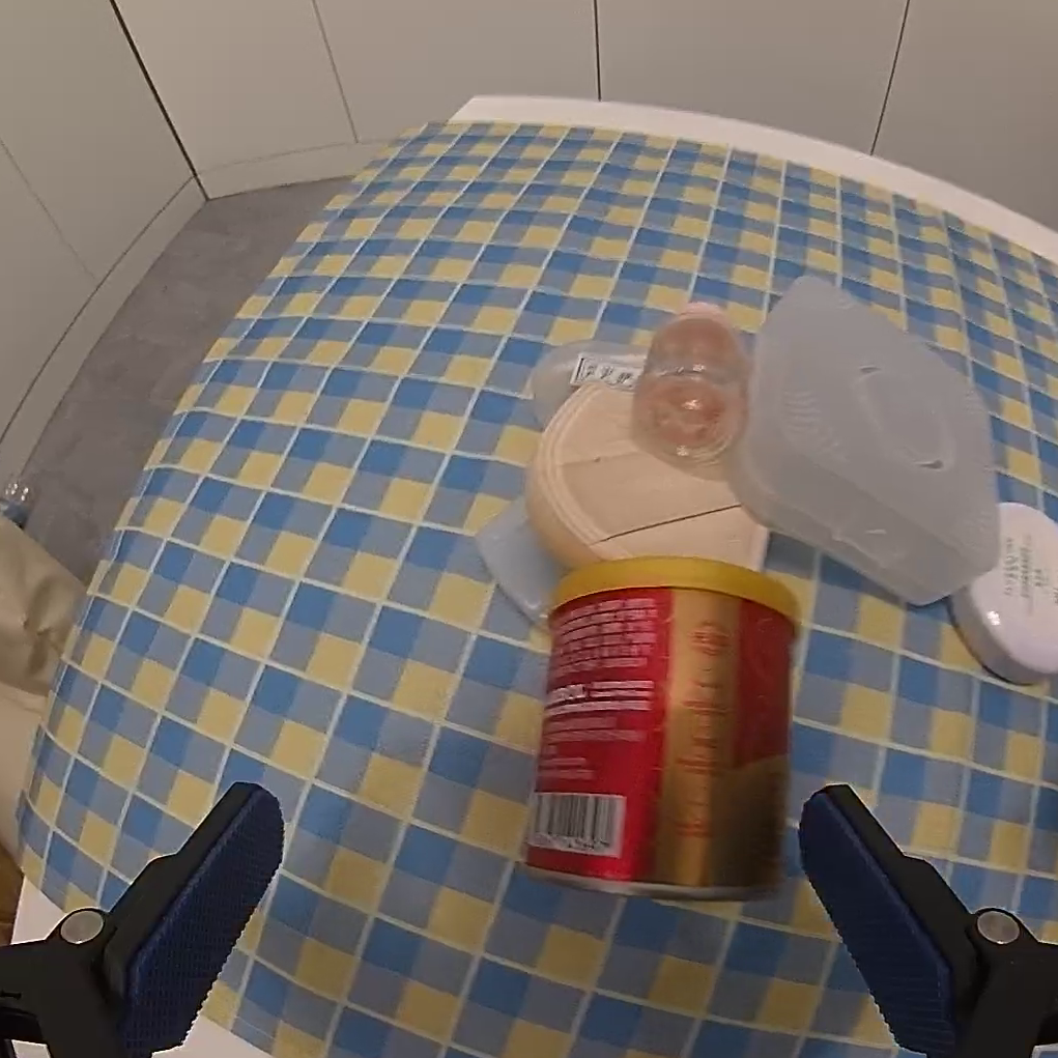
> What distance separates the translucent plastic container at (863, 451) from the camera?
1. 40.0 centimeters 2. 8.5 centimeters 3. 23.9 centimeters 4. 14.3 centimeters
4. 14.3 centimeters
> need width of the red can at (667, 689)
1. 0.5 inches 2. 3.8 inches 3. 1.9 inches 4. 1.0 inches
3. 1.9 inches
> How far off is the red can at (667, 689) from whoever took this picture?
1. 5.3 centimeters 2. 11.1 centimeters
2. 11.1 centimeters
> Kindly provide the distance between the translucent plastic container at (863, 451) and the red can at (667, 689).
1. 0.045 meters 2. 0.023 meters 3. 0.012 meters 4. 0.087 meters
4. 0.087 meters
